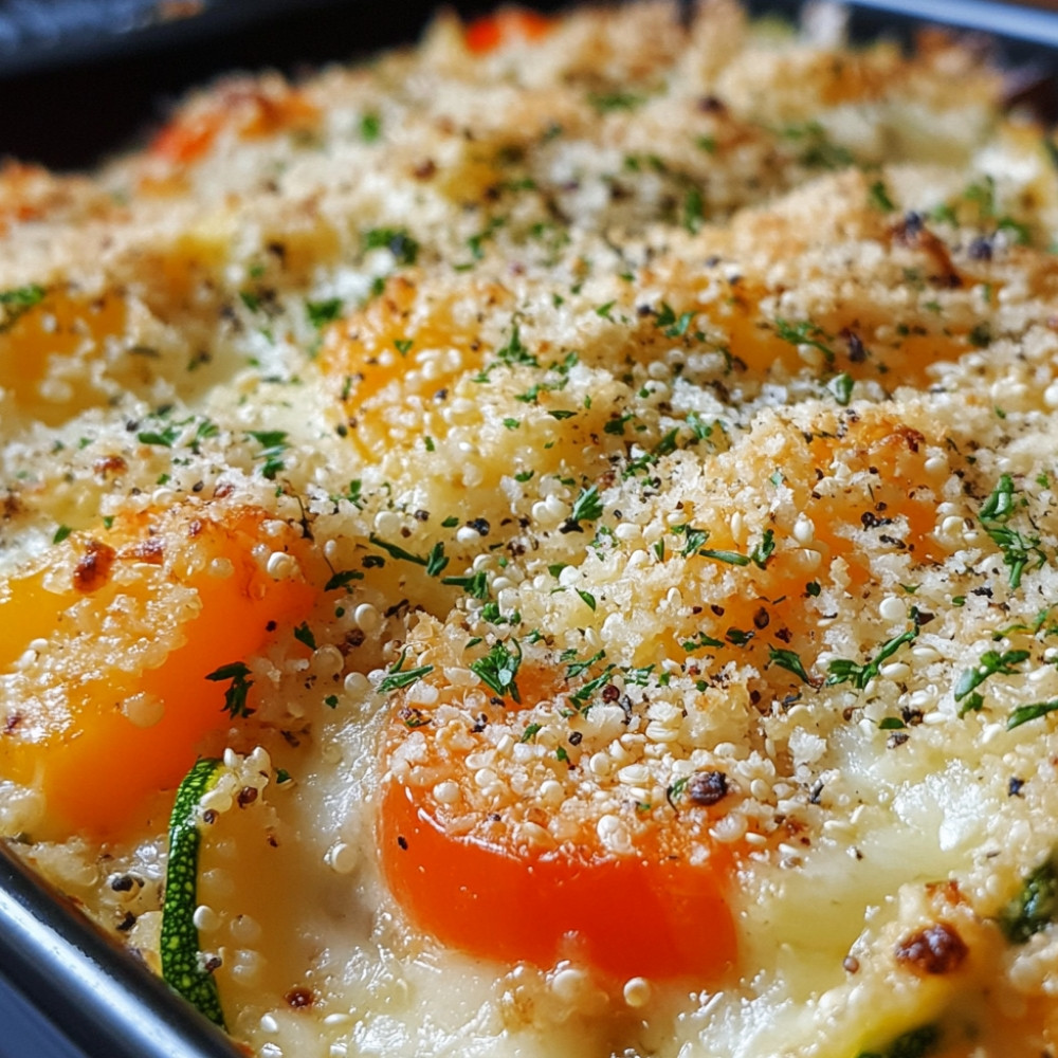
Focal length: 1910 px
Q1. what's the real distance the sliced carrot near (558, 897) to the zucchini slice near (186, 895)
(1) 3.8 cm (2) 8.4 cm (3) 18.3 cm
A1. (1) 3.8 cm

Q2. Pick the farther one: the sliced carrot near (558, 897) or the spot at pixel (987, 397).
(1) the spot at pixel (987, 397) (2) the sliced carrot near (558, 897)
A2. (1) the spot at pixel (987, 397)

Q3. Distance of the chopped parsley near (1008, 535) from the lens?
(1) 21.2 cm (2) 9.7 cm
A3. (1) 21.2 cm

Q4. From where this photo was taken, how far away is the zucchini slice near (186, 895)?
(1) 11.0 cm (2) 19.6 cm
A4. (2) 19.6 cm

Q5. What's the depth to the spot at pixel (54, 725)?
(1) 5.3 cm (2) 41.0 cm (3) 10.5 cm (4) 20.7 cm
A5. (4) 20.7 cm

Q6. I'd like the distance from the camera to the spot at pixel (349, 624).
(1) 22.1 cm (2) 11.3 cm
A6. (1) 22.1 cm

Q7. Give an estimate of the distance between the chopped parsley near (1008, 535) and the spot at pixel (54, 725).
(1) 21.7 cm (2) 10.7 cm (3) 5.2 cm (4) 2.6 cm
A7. (2) 10.7 cm

